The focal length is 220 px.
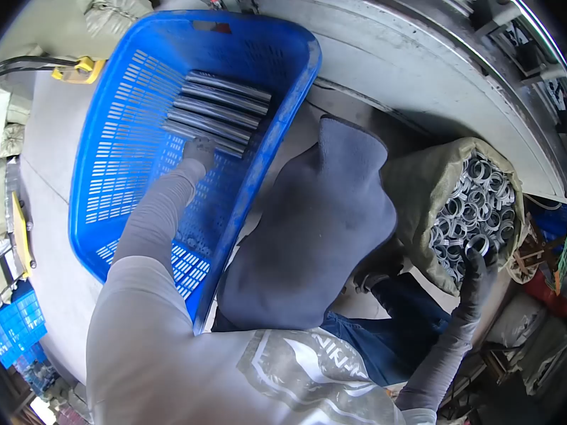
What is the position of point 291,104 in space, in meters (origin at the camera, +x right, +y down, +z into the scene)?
(0.013, -0.187, 0.346)

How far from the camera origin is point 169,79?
1.998 feet

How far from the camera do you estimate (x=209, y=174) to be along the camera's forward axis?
2.585ft

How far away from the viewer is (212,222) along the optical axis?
0.792 metres

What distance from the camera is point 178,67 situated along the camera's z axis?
597 millimetres

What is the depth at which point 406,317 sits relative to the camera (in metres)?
0.481

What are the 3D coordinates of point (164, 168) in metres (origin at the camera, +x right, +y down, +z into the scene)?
(-0.505, -0.193, 0.816)

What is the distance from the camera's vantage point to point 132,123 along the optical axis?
1.875 ft

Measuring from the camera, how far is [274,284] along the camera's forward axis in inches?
11.54

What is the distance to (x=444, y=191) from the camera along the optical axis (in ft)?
1.268

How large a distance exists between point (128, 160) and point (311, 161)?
0.727m

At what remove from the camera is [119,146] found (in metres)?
0.566

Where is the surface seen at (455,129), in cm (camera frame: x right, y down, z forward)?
(44.7, -22.1, 40.5)
